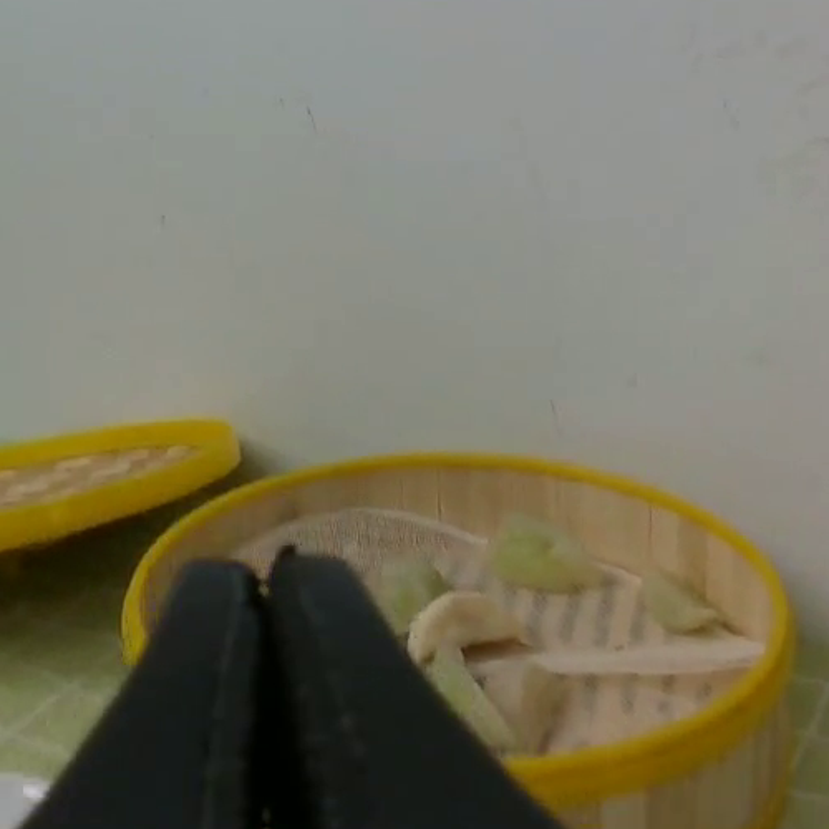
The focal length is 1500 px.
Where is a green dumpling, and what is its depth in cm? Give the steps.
Position in the image: (539, 557)
Edge pixels: (492, 542), (604, 577)
Apparent size = √((604 - 492)² + (577 - 542)²) = 117 px
Physical size ≈ 5.2 cm
Depth = focal length · physical size / apparent size = 1500 · 5.2 / 117 = 66.7 cm
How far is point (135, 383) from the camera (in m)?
0.888
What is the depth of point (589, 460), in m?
0.718
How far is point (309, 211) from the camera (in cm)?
77.6
